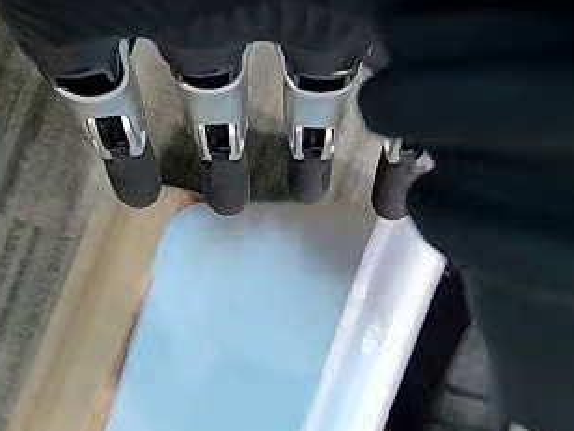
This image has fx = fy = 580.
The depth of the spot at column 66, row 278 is 64 cm.
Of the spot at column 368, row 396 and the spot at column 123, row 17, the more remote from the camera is the spot at column 368, row 396.
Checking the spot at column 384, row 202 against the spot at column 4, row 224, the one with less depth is the spot at column 384, row 202.
